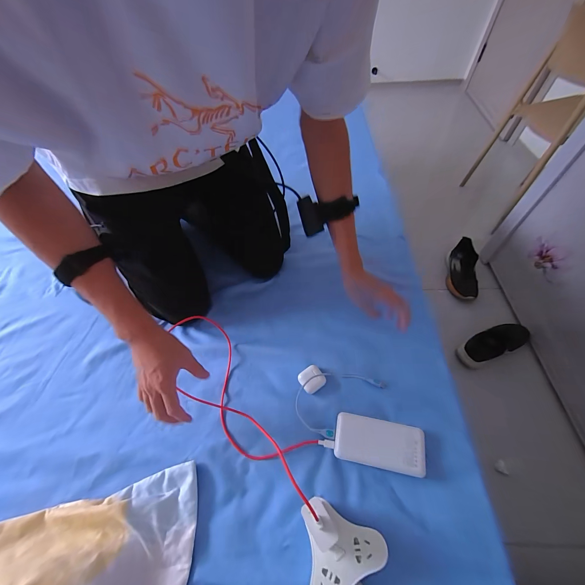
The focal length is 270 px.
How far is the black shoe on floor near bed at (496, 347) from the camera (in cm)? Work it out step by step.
Opposite edges: (458, 360), (526, 328)
Actual size across the line of sight ~ 27.2 cm
Size in pixels = sqrt((526 - 458)**2 + (360 - 328)**2) = 75 px
Depth = focal length * actual size / size in pixels = 270 * 27.2 / 75 = 97.9 cm
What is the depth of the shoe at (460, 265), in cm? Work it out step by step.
Opposite edges: (463, 236), (463, 300)
Actual size across the line of sight ~ 27.1 cm
Size in pixels = 300 - 236 = 64 px
Depth = focal length * actual size / size in pixels = 270 * 27.1 / 64 = 114.3 cm
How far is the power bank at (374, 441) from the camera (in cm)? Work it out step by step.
Opposite edges: (335, 434), (425, 454)
Actual size across the line of sight ~ 15.1 cm
Size in pixels = sqrt((425 - 335)**2 + (454 - 434)**2) = 92 px
Depth = focal length * actual size / size in pixels = 270 * 15.1 / 92 = 44.3 cm
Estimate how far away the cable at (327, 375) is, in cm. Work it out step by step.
Opposite edges: (309, 431), (364, 376)
Actual size across the line of sight ~ 14.1 cm
Size in pixels = sqrt((364 - 309)**2 + (431 - 376)**2) = 78 px
Depth = focal length * actual size / size in pixels = 270 * 14.1 / 78 = 48.8 cm
